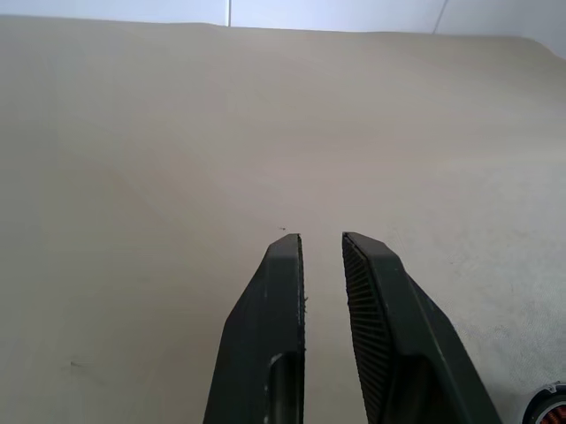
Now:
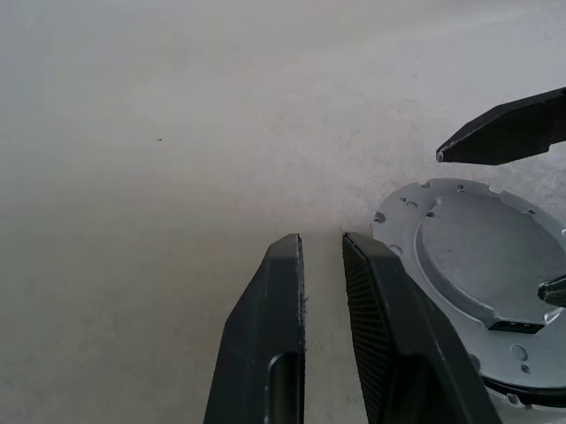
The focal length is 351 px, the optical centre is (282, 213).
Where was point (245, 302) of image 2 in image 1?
on the gripper
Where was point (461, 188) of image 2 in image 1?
out of view
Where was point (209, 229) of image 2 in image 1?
hidden
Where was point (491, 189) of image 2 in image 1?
out of view
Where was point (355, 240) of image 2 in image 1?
on the gripper
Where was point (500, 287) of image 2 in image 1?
out of view
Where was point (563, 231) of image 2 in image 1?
out of view
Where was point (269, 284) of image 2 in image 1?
on the gripper
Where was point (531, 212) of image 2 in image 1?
out of view
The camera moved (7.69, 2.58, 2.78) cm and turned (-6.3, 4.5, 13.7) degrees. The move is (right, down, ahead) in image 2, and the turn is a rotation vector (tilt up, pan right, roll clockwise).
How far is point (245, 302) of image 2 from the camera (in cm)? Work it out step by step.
Match in image 1: it moves with the camera, so can't triangulate
Estimated depth ≈ 6.8 cm
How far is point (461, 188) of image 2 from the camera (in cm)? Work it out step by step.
Match in image 1: out of view, so can't triangulate
Estimated depth ≈ 14.9 cm
